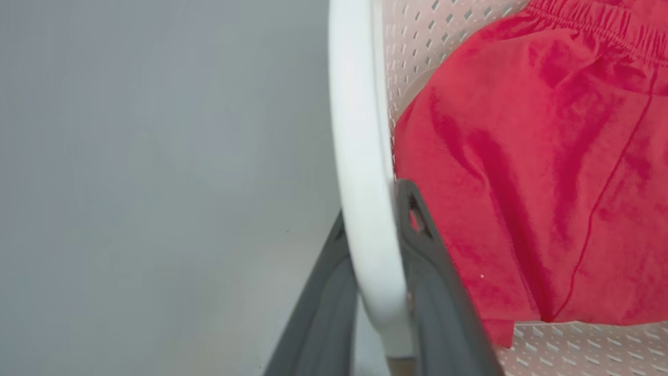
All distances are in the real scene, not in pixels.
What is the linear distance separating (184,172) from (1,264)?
0.228m

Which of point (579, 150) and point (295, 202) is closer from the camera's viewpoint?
point (579, 150)

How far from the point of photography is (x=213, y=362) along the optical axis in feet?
1.222

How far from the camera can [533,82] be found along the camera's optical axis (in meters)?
0.147

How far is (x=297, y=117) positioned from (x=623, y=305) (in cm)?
32.7

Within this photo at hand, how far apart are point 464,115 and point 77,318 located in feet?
1.455

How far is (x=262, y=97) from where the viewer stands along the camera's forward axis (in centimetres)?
38.7

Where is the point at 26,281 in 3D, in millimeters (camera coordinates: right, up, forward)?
(-335, -102, 390)

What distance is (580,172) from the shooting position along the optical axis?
14.3 cm

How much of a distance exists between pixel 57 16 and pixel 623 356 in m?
0.605

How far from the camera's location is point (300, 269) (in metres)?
0.363

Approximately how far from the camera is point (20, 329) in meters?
0.386

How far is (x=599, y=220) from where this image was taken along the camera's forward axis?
0.466ft

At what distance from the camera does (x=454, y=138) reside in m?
0.156

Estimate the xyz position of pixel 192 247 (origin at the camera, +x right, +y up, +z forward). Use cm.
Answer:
(-15.1, -6.4, 38.1)

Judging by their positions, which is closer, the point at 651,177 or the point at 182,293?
the point at 651,177

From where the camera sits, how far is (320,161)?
0.377m

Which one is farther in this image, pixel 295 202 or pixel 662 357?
pixel 295 202

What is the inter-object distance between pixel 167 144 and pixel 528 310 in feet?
1.251

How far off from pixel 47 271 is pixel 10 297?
5.1 centimetres

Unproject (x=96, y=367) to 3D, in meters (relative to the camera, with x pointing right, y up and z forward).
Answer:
(-0.251, -0.190, 0.380)
